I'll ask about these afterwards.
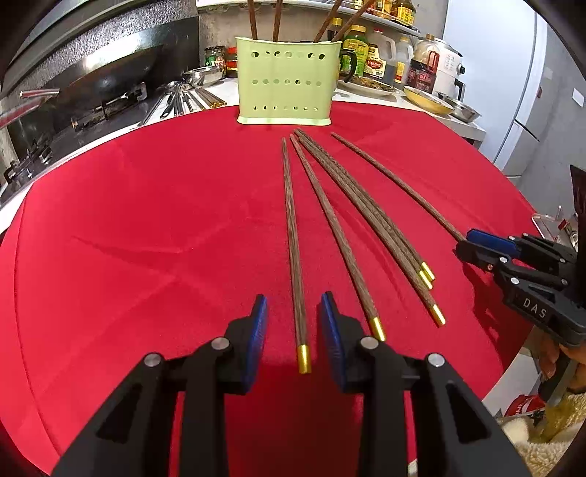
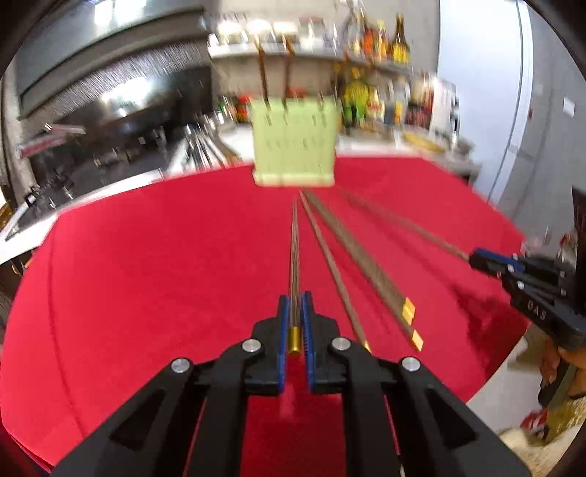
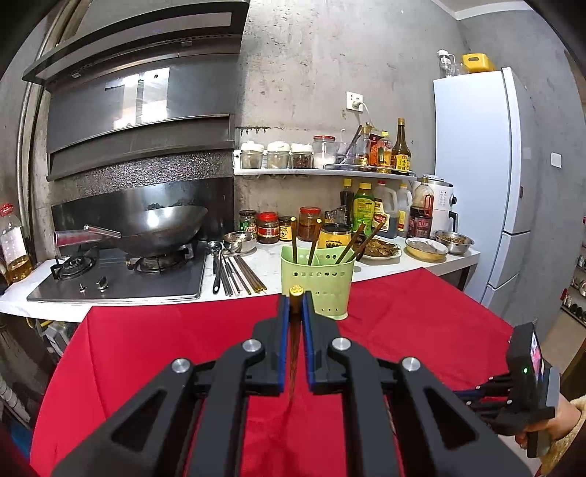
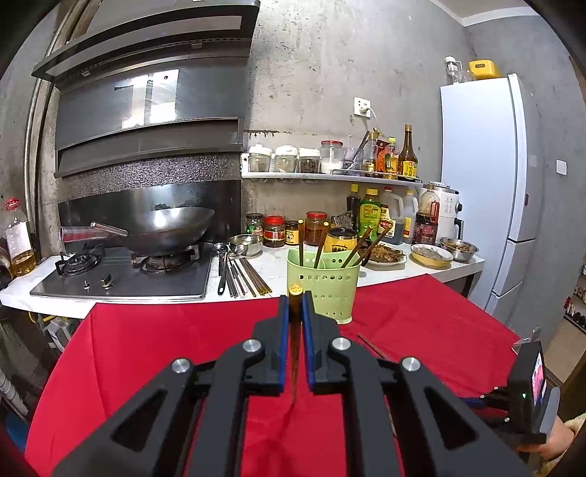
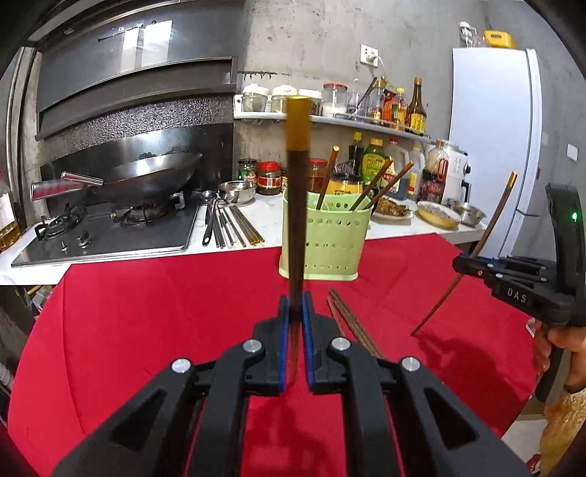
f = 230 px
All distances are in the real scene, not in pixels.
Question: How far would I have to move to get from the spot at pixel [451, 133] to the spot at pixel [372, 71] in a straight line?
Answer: ~22.4 inches

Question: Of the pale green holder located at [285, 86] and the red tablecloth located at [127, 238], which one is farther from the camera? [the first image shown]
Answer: the pale green holder

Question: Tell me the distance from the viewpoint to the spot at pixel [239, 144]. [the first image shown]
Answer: ~9.8 inches

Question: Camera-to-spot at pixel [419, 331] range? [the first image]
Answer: ~4.9 inches

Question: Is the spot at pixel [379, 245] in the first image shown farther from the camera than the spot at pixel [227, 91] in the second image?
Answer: no

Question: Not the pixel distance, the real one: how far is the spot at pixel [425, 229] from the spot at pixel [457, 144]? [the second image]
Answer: ~26.7 inches

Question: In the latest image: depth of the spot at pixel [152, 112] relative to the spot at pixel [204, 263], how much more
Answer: ~6.8 inches

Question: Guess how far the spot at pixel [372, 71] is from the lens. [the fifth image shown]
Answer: ~26.9 inches

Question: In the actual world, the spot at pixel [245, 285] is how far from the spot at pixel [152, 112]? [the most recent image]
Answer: ~28.0 inches

